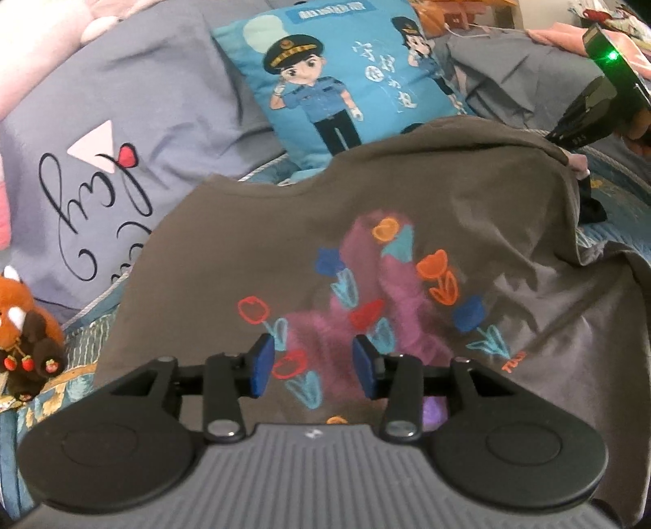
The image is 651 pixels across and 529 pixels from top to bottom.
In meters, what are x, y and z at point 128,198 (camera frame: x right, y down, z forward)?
(-0.345, -0.142, 0.492)

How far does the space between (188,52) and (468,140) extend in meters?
0.496

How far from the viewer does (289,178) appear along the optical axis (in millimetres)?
544

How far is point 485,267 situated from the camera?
241 millimetres

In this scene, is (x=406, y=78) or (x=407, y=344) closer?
(x=407, y=344)

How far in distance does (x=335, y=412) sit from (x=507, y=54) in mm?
645

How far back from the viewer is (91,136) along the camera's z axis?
42.1 centimetres

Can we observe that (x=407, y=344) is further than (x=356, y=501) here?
Yes

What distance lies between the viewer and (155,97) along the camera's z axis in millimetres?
441

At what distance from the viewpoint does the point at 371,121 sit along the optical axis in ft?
1.442

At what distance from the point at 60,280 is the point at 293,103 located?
574 millimetres

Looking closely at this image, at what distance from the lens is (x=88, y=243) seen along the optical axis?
487mm

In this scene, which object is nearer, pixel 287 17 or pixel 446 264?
pixel 446 264

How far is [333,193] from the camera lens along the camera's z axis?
0.337 m

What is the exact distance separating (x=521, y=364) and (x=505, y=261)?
0.308ft

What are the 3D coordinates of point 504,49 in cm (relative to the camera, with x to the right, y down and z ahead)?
(36.8, -43.1, 37.9)

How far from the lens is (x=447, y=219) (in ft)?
0.909

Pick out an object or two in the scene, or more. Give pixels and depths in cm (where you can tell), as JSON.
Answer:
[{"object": "brown T-shirt", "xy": [252, 252], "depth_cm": 30.6}, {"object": "plush red panda", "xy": [24, 333]}, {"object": "blue cartoon police pillow", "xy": [341, 77], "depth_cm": 42.7}]
